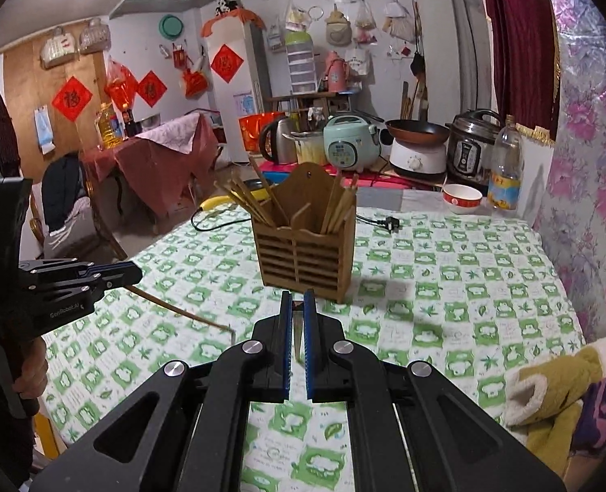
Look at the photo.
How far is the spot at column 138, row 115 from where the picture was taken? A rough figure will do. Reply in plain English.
Its depth is about 191 centimeters.
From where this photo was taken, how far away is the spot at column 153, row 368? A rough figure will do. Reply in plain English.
28 centimeters from the camera.
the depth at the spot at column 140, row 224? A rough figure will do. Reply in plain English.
Somewhere near 189 centimeters.
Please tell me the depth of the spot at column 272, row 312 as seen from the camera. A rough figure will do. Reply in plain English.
It's about 37 centimeters away.
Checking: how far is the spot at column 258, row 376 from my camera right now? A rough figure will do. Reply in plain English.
It's about 7 centimeters away.
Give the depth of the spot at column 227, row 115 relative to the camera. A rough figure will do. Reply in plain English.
I'd estimate 237 centimeters.
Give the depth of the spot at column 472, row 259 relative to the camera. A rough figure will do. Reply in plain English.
Close to 42 centimeters.
